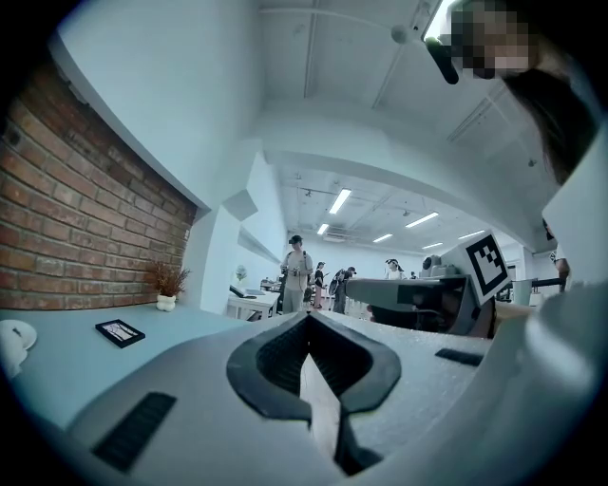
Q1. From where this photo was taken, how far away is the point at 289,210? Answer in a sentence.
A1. I'd estimate 14.0 ft.

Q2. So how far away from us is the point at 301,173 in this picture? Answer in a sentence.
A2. The camera is 9.0 ft from the point at 301,173.

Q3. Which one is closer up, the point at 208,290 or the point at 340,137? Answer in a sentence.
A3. The point at 208,290 is the nearer one.

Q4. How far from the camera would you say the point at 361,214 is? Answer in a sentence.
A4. The point at 361,214 sits about 13.0 ft away.

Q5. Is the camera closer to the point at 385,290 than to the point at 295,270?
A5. Yes.

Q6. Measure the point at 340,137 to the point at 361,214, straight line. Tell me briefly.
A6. Somewhere around 9.8 ft.

